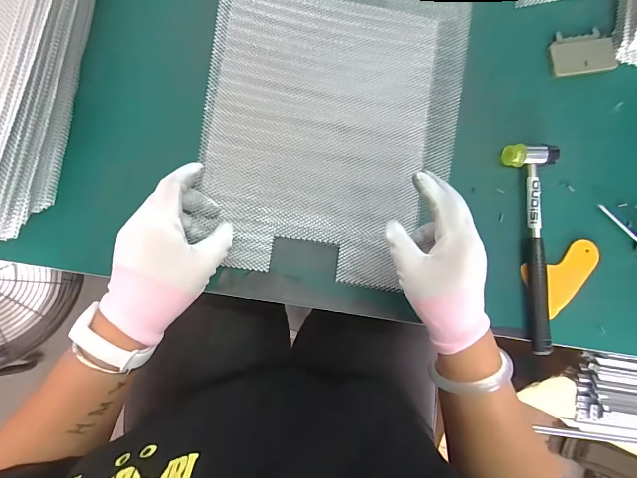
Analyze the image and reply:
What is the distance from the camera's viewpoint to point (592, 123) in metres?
0.469

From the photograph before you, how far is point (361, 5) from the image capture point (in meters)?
0.367

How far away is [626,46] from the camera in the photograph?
47.0cm

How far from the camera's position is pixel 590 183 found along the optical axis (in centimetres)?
47.1

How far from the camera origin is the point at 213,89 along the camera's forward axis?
1.134 feet

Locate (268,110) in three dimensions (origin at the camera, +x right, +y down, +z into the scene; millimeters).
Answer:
(-51, -129, 371)

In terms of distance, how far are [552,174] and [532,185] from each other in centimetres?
5.4

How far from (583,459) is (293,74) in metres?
1.207

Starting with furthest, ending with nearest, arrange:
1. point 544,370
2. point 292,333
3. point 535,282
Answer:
point 544,370, point 292,333, point 535,282

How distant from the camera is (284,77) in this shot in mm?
367

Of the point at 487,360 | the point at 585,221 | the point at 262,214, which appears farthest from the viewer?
the point at 585,221

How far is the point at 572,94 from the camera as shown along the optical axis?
477 mm

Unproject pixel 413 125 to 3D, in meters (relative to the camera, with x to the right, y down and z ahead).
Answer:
(0.098, -0.118, 0.385)

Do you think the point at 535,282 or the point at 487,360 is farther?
the point at 535,282

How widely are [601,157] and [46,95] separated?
0.623 metres

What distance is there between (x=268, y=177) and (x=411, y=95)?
16.9cm

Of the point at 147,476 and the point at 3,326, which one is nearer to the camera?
the point at 147,476

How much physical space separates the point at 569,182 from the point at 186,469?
51.0cm

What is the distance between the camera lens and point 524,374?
0.830m

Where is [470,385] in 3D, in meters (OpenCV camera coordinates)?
(0.143, 0.137, 0.353)

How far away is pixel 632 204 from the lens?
47.6 cm

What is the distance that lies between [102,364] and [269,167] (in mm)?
236

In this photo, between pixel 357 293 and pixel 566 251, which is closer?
pixel 357 293
